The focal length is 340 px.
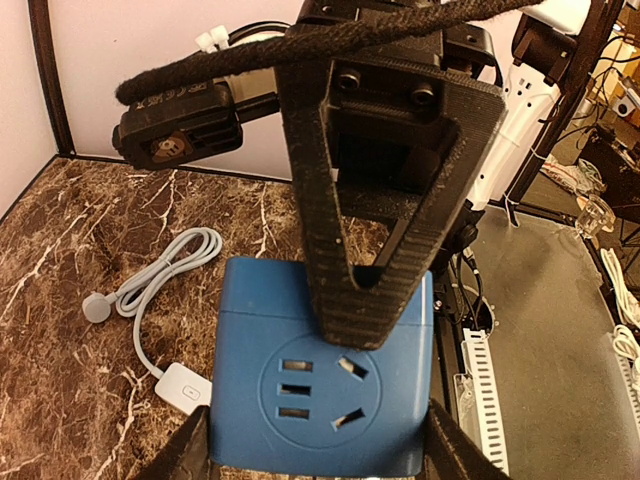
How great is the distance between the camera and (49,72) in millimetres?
495

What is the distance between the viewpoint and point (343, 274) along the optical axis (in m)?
0.083

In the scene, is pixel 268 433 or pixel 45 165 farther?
pixel 45 165

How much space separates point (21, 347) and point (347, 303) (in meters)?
0.471

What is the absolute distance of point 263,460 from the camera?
2.99 inches

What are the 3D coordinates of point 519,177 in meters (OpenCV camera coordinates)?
(0.443, -0.135, 0.632)

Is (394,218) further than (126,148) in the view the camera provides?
Yes

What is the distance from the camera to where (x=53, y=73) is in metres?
0.506

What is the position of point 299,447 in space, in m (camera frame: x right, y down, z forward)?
(-0.003, 0.052, 0.077)

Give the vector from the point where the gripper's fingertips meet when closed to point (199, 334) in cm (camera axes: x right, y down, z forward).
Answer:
(-14.0, 6.1, 30.5)

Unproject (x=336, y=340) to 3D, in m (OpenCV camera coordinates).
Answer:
(0.006, 0.024, 0.082)

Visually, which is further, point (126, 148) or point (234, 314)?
point (126, 148)

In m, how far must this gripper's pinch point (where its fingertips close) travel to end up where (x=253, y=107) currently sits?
0.117

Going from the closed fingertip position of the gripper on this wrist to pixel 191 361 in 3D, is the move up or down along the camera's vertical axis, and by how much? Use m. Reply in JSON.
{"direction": "down", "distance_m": 0.088}

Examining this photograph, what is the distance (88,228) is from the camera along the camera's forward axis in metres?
0.472

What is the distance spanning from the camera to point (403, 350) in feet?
0.272

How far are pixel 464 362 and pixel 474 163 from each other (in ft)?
1.379

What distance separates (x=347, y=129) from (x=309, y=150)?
0.021 metres

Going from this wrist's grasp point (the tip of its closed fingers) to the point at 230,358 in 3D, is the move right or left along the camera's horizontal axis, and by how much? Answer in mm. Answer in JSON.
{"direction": "left", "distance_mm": 23}

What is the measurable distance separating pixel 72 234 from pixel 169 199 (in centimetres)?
17.7

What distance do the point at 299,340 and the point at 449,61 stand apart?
0.096 meters

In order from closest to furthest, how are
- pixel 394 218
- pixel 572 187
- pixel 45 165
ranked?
pixel 394 218
pixel 45 165
pixel 572 187

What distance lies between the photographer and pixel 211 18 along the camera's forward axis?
0.465 meters

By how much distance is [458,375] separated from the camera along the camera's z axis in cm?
40.4

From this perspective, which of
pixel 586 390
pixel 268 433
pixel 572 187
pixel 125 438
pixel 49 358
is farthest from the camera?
pixel 572 187

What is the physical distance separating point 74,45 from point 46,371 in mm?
581

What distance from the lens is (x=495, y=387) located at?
1.299 ft
